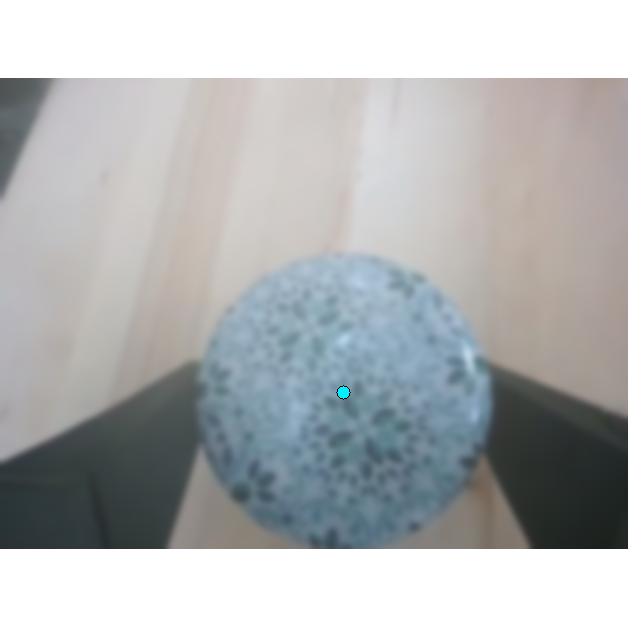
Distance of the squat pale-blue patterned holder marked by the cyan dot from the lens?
0.09 m.
